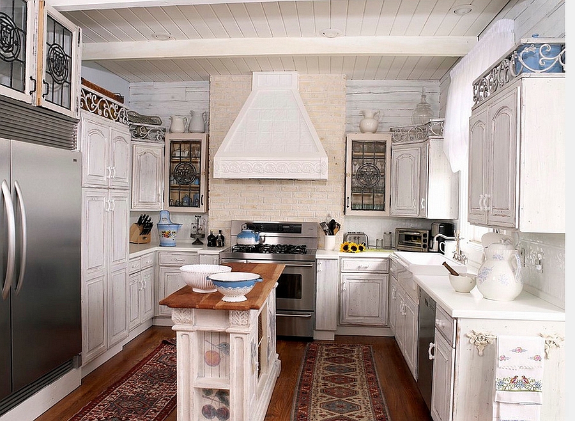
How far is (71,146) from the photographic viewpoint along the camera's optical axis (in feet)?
12.0

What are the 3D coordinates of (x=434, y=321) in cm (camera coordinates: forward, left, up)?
(302, -93, -70)

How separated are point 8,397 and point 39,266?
2.60ft

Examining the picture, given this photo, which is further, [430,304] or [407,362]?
[407,362]

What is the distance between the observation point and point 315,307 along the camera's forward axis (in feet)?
16.7

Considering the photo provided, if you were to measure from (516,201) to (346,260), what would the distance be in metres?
2.81

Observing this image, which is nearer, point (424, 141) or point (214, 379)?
point (214, 379)

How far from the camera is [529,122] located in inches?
97.5

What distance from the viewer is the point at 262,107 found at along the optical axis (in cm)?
541

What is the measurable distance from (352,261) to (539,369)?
112 inches

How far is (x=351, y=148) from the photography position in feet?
18.2

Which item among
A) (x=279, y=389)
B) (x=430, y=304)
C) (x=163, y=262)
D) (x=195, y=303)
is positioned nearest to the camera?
(x=195, y=303)

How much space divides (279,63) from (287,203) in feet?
5.30

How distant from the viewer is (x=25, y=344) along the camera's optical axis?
9.72 ft

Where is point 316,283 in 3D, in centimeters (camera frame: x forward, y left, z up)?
(512, -31, -79)

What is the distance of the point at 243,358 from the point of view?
2.76 meters

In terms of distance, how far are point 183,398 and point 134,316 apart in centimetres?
233

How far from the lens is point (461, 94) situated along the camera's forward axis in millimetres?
4156

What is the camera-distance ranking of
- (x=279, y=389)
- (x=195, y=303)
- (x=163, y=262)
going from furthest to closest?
(x=163, y=262)
(x=279, y=389)
(x=195, y=303)

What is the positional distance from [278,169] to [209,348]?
268 cm

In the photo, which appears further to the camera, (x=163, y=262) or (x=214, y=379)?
(x=163, y=262)

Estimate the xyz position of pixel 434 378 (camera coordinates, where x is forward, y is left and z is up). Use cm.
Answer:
(300, -93, -106)

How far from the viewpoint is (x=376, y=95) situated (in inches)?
229
